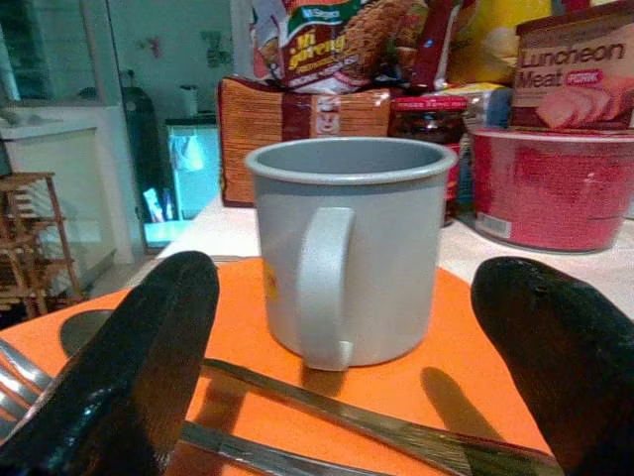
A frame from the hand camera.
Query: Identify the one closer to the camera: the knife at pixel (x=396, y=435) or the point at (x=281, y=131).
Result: The knife at pixel (x=396, y=435).
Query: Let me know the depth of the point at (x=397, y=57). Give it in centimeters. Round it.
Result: About 35 cm.
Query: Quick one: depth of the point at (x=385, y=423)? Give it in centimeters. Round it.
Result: About 13 cm.
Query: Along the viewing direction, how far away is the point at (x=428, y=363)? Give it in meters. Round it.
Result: About 0.15 m.
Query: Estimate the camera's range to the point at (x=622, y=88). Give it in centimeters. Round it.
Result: About 25 cm.
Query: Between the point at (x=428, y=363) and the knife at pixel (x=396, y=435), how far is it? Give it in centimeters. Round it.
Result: About 4 cm.
